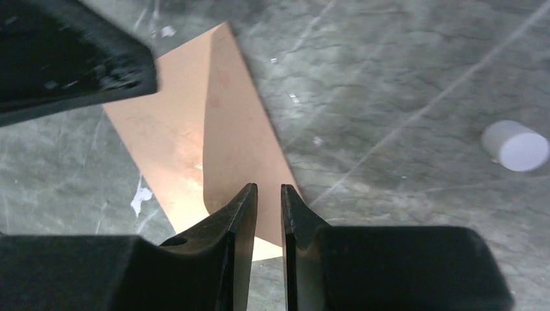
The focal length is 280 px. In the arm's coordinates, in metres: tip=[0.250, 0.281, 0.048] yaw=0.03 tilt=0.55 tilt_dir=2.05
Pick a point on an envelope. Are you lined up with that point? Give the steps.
Envelope: at (195, 129)
Where the gripper would land: (286, 162)
Error right in the picture: about -0.062 m
Error up in the picture: about 0.018 m
Picture right, in the arm's axes = (cos(yaw), sin(yaw)) = (cos(0.03), sin(0.03)) = (1.000, 0.030)
Picture up, in the arm's axes = (-sin(yaw), cos(yaw)) = (-0.030, 1.000)
Move = error right * picture right + error up * picture up = -0.062 * (1.000, 0.030) + 0.018 * (-0.030, 1.000) = (-0.063, 0.016) m
Target = tip + move = (0.250, 0.281) + (-0.063, 0.016) = (0.187, 0.297) m
Length of the move = sqrt((-0.063)^2 + 0.016^2) = 0.065 m
Lined up (within 0.02 m)? 0.065 >= 0.02, so no
